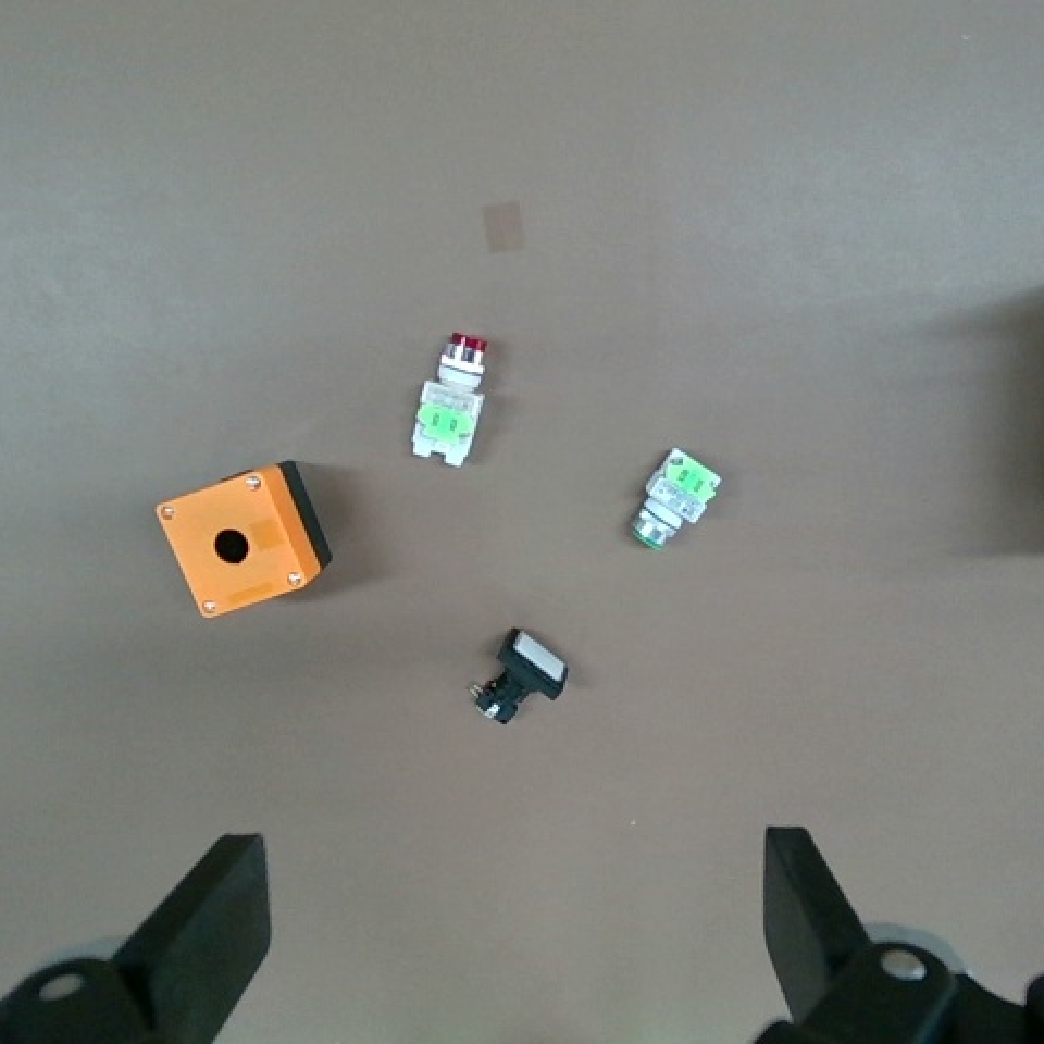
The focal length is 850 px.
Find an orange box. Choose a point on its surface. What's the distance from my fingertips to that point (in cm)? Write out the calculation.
Where the fingertips would meet: at (521, 850), depth ≈ 16.4 cm
Orange box: at (246, 533), depth ≈ 51.9 cm
Forward = object depth − fingertip depth = 51.9 − 16.4 = 35.5 cm
Right of the fingertips ≈ -19.2 cm
Down from the fingertips ≈ -6.1 cm
Distance = √(forward² + right² + down²) = √(35.5² + (-19.2)² + (-6.1)²) = 40.8 cm
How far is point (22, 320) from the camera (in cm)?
55.0
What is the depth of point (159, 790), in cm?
62.2
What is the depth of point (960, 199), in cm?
53.9
